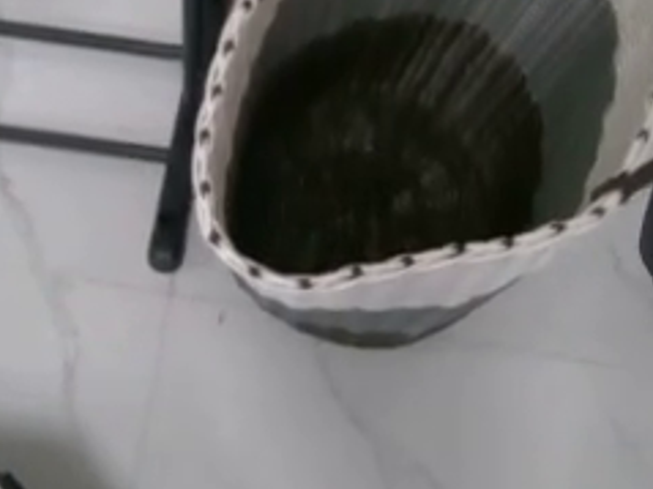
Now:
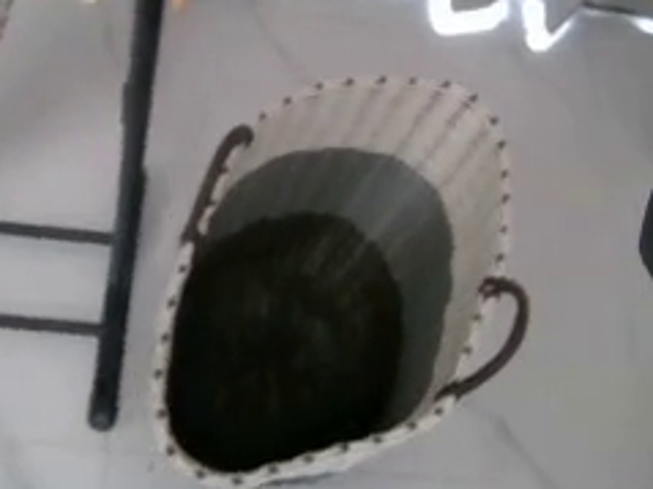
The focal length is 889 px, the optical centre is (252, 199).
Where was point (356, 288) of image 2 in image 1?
[483, 119]
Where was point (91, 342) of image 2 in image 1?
[156, 170]
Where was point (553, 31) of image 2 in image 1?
out of view
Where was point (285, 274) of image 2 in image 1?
[395, 104]
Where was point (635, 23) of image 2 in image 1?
out of view
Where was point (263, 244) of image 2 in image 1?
[369, 59]
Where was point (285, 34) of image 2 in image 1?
out of view
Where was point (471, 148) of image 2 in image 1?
out of view
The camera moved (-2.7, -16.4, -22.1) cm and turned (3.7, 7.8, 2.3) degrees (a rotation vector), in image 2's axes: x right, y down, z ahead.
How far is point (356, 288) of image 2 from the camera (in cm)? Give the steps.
Match in image 1: (483, 119)
Lens distortion: small
Corrected for the turn = (483, 119) rotated by (-3.7, -7.8, -2.3) degrees = (355, 171)
Shift in y = 171 − 288 = -117 px
Pixels from centre = 171 − 199 = -28 px
Depth = (focal length × move down − pixels from centre × move ahead) ÷ shift = (889 × (-16.4) − (-28) × (-22.1)) ÷ (-117) = (-14579.6 − 618.8) ÷ (-117) = -15198.4 ÷ (-117) = 129.9 cm
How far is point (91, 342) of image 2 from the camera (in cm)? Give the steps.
Match in image 1: (156, 170)
Lens distortion: small
Corrected for the turn = (156, 170) rotated by (-3.7, -7.8, -2.3) degrees = (31, 234)
Shift in y = 234 − 342 = -108 px
Pixels from centre = 234 − 199 = 35 px
Depth = (focal length × move down − pixels from centre × move ahead) ÷ shift = (889 × (-16.4) − 35 × (-22.1)) ÷ (-108) = (-14579.6 − (-773.5)) ÷ (-108) = -13806.1 ÷ (-108) = 127.8 cm
